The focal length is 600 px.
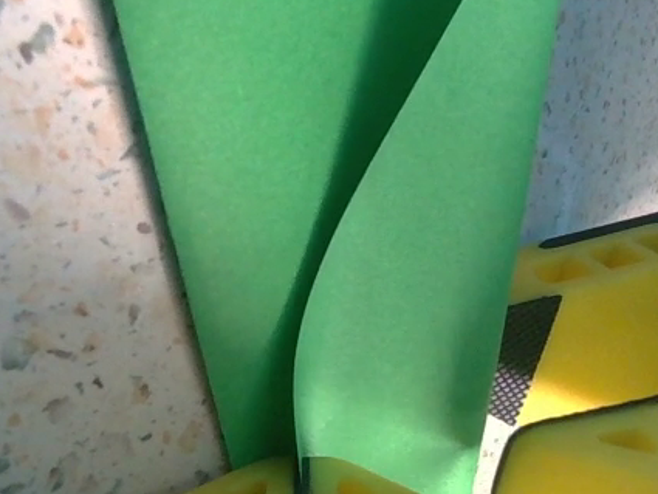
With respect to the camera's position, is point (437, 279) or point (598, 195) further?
point (598, 195)

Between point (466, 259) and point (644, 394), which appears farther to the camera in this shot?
point (644, 394)

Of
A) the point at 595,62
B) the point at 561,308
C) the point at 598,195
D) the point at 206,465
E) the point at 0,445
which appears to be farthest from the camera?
the point at 598,195

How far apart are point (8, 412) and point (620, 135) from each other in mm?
180

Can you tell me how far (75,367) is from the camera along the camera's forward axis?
63 mm

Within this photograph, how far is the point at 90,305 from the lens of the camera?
2.50 inches

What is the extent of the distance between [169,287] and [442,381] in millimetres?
49

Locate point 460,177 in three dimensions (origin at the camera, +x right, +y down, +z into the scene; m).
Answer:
(0.019, -0.010, 0.089)

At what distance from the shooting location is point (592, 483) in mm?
76

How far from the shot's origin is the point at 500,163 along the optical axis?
91mm

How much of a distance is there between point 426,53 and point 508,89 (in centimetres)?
1.4

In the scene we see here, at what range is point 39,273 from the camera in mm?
58

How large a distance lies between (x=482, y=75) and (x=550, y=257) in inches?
2.25

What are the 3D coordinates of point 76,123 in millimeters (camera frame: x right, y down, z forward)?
(-25, -12, 58)

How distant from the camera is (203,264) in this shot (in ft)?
0.235

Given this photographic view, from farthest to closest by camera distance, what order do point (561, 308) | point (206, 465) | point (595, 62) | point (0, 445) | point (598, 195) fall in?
point (598, 195) → point (595, 62) → point (561, 308) → point (206, 465) → point (0, 445)

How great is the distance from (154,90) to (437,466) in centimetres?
7.8

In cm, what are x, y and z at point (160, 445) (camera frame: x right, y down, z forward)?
(-2.2, 2.5, 7.5)

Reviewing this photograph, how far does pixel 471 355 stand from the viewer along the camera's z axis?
3.94 inches

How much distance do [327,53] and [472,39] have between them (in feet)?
0.071

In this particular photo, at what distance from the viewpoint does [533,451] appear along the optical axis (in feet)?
0.267

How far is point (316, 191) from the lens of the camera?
3.14 inches

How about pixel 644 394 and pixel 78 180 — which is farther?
pixel 644 394
